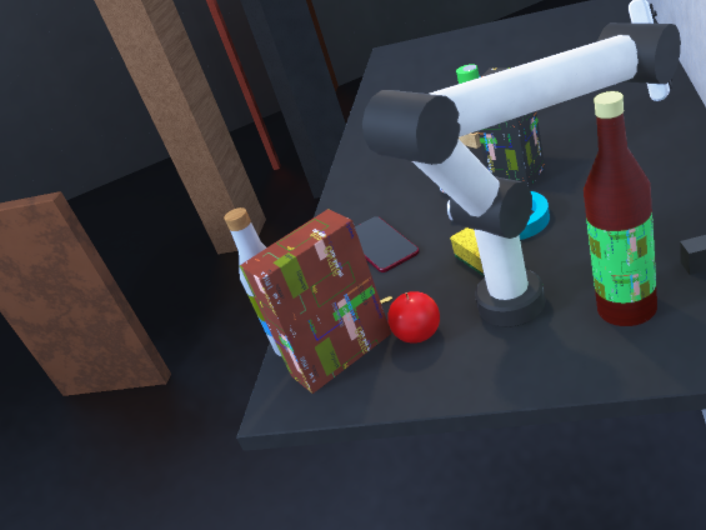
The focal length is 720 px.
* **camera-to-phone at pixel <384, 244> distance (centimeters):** 120.4
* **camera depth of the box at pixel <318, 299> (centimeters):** 92.5
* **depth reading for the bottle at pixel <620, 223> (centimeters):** 81.2
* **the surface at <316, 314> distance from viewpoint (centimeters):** 93.2
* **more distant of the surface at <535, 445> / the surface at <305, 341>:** surface at <535, 445>
